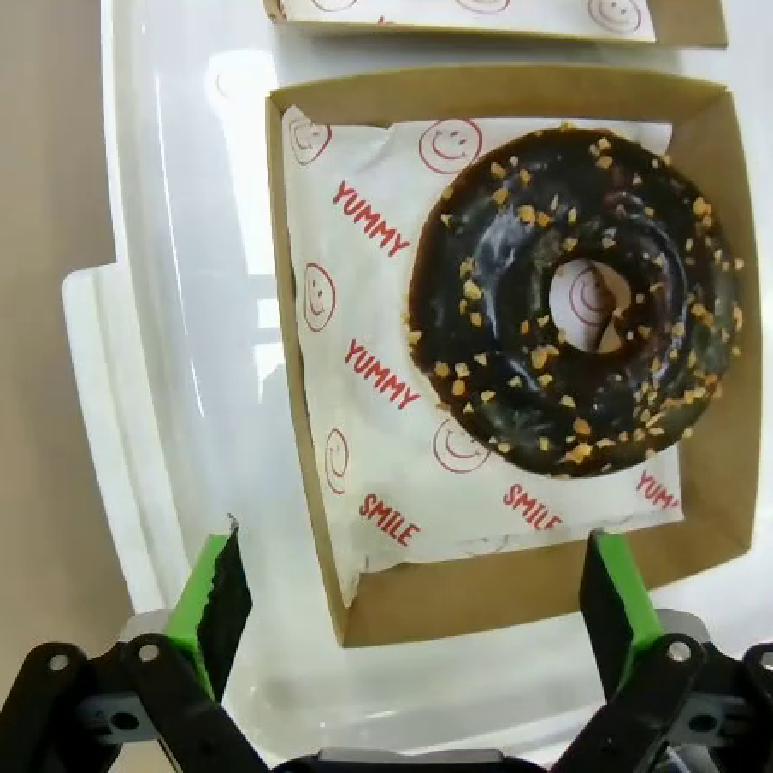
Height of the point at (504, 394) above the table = 4 cm
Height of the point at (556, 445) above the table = 4 cm
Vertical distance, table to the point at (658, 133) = 2 cm
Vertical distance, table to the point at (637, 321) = 4 cm
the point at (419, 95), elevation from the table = 2 cm
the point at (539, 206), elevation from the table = 4 cm
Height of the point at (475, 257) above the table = 4 cm
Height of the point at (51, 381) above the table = 0 cm
